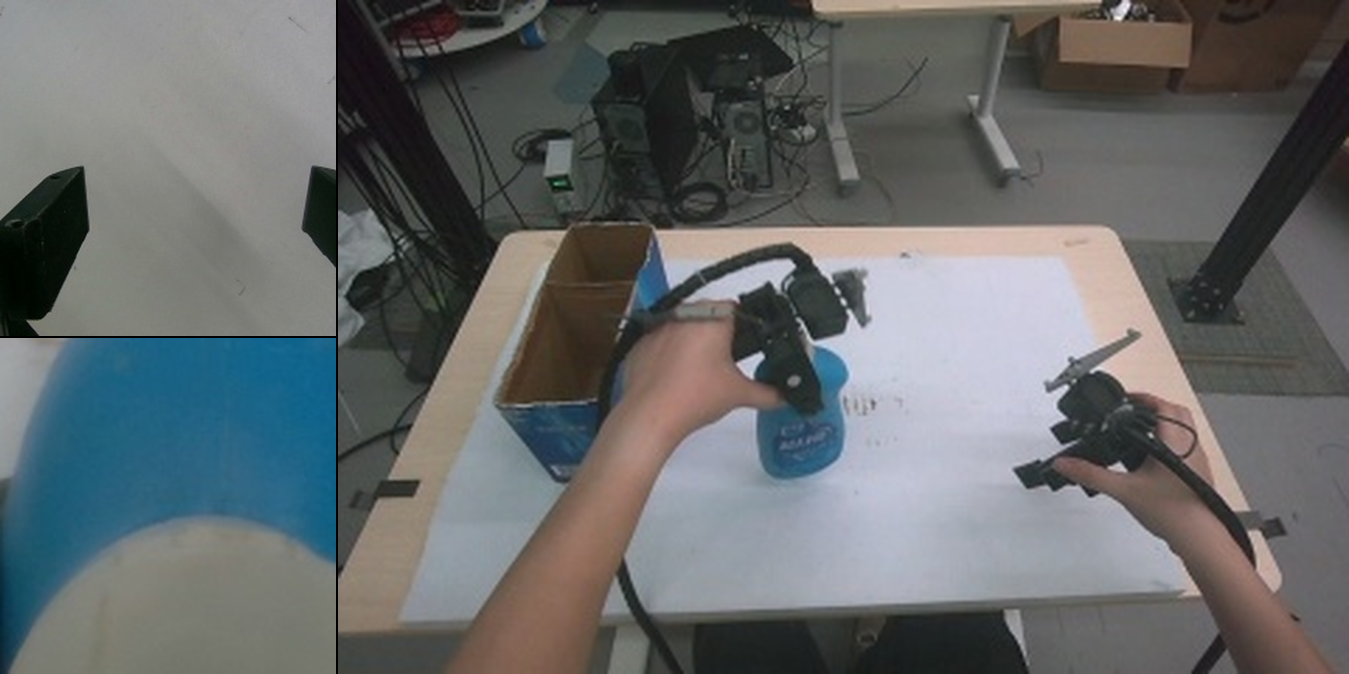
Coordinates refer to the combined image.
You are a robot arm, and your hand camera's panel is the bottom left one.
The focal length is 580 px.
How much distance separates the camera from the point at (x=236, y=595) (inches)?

2.3 in

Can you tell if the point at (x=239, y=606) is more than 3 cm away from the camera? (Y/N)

Y

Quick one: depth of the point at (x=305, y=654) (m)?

0.056 m

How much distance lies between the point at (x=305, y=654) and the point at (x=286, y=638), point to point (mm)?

2 mm

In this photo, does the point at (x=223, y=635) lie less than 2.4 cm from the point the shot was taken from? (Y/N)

N

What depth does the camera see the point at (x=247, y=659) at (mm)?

55 mm

